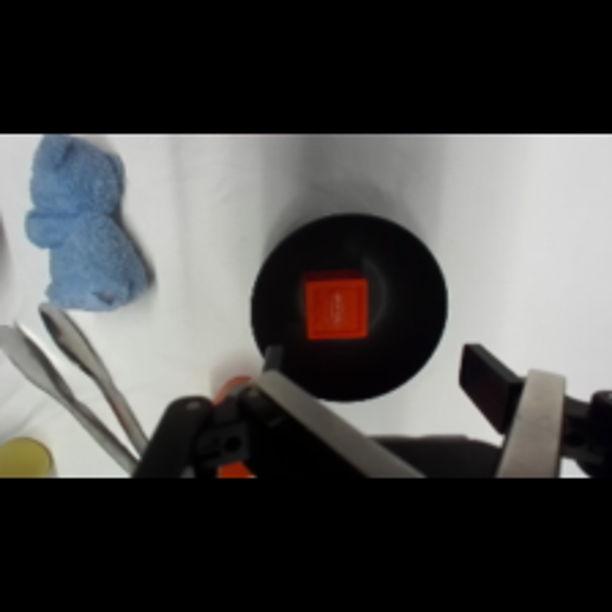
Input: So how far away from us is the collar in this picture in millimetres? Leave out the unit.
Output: not visible
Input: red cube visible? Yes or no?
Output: yes
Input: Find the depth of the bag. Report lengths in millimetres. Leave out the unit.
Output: not found
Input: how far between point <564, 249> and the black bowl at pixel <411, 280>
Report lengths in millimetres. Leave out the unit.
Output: 171
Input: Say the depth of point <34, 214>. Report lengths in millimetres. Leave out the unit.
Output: 274
